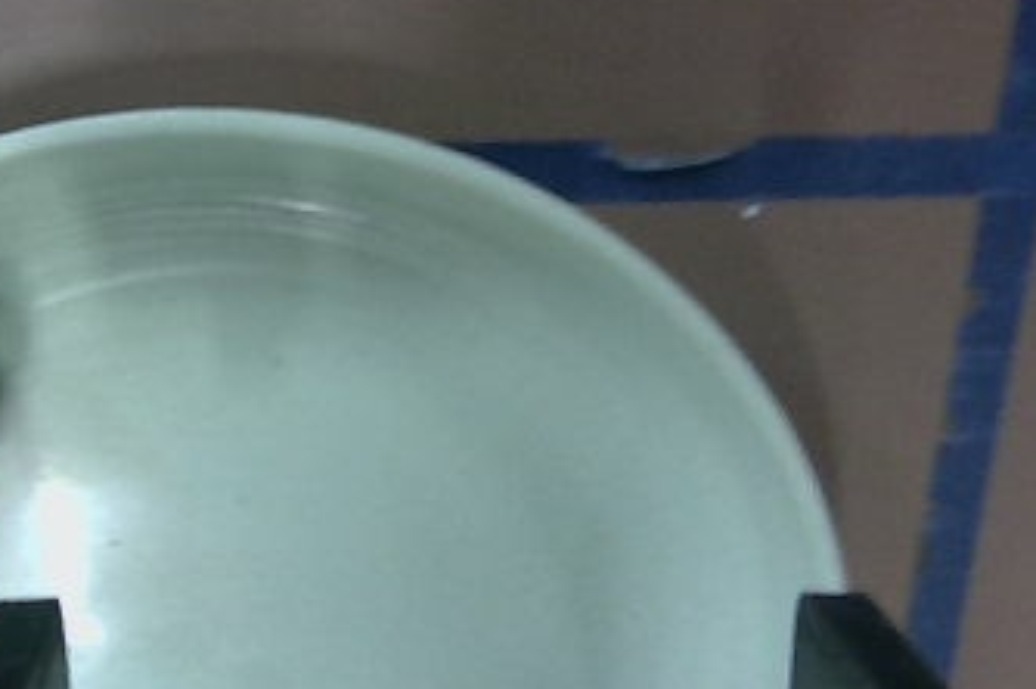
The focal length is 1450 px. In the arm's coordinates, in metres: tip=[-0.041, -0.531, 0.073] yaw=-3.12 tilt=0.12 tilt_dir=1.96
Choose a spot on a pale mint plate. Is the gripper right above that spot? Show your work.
Pale mint plate: pixel (420, 526)
Spot straight below the gripper: (390, 409)
Offset right in the image ≈ 0.005 m
Offset up in the image ≈ -0.021 m
Image right, in the arm's axes = (cos(yaw), sin(yaw)) = (cos(-3.12), sin(-3.12)) = (-1.000, -0.022)
Image up, in the arm's axes = (-sin(yaw), cos(yaw)) = (0.022, -1.000)
Move = offset right × image right + offset up × image up = 0.005 × (-1.000, -0.022) + (-0.021) × (0.022, -1.000) = (-0.005, 0.021) m
Target = tip + move = (-0.041, -0.531) + (-0.005, 0.021) = (-0.046, -0.510) m
Distance to move = √((-0.005)² + 0.021²) = 0.022 m
Lined up (within 0.02 m)? 0.022 ≥ 0.02, so no
